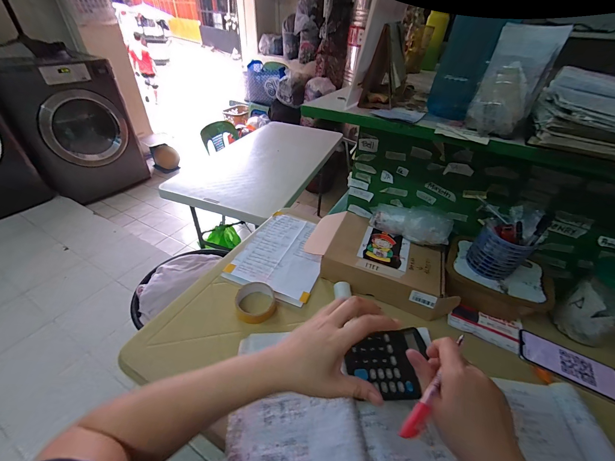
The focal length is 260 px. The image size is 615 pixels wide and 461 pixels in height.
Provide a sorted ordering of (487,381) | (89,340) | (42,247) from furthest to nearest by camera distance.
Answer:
(42,247) > (89,340) > (487,381)

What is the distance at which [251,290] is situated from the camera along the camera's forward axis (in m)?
0.571

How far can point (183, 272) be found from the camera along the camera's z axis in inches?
39.77

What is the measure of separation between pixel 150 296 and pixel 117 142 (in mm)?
1984

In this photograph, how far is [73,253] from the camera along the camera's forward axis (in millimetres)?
1570

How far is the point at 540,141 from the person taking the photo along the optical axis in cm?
38.0

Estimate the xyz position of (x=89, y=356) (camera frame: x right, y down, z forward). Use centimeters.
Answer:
(-96.7, 56.1, 115.5)

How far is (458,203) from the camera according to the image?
617 millimetres

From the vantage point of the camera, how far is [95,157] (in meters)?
2.147

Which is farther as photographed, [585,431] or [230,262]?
[230,262]

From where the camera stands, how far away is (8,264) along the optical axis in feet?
4.765

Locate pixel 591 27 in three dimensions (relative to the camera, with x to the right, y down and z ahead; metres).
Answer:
(1.269, -0.907, 1.158)

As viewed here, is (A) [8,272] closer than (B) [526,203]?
No

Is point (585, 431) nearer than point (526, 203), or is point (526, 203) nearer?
point (585, 431)

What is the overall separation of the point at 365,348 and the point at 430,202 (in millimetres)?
386

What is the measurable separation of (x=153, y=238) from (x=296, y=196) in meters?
1.404

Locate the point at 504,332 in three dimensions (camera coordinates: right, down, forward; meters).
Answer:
(0.415, 0.216, 0.547)

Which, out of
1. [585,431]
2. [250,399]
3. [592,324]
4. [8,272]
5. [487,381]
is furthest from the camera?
[8,272]

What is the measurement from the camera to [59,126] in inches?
77.93

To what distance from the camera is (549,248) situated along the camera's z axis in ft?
1.836

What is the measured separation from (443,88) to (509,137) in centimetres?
15.3

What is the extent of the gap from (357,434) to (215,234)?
4.022 feet

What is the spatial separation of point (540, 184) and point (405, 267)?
0.306 metres
